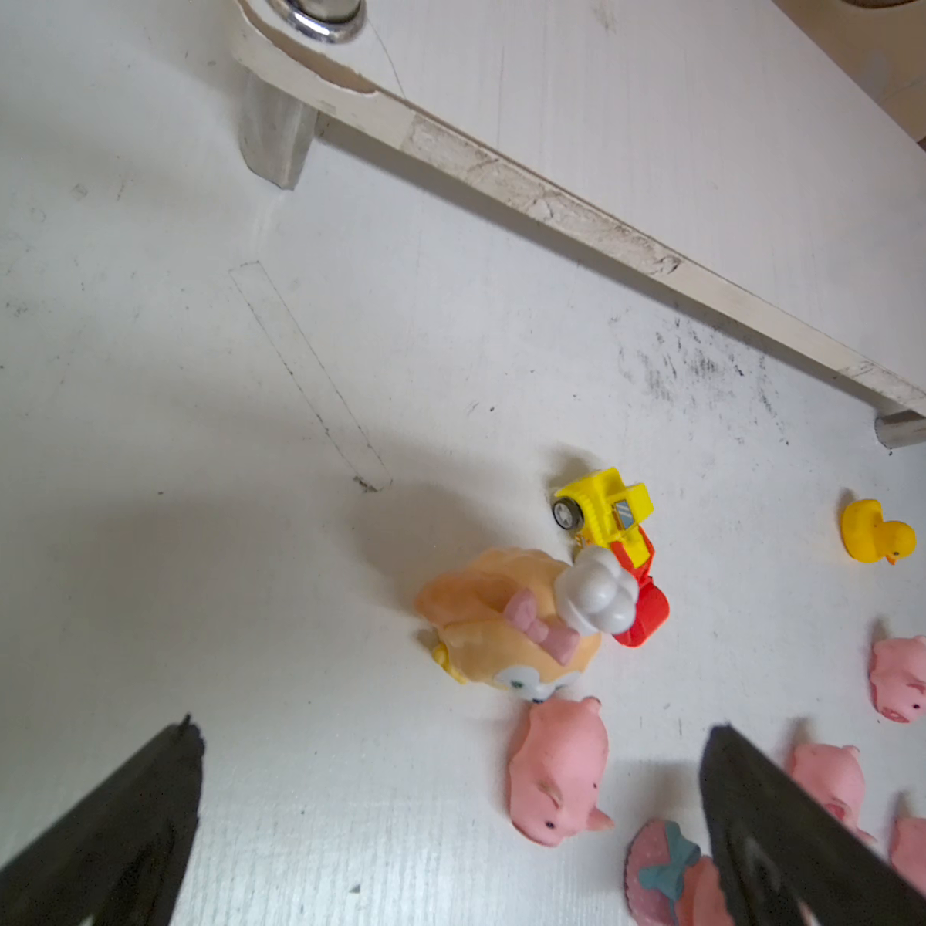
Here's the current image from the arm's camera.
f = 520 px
If a torch held at the camera lights two identical objects, which ends up lit more strongly, the yellow duck seen at <878, 538> or the yellow-red vehicle seen at <600, 509>?
Answer: The yellow-red vehicle.
Quick one, camera's view: which side of the yellow-red vehicle seen at <600, 509> is closer to the gripper, left or right?
Answer: Left.
In a depth visualization where nearer surfaces are drawn brighter, which would appear darker, the yellow-red vehicle seen at <600, 509> or the yellow duck seen at <878, 538>?
Answer: The yellow duck.
From the camera's view, is it untrue that the yellow duck seen at <878, 538> is not to the left of the yellow-red vehicle seen at <600, 509>?
Answer: No.
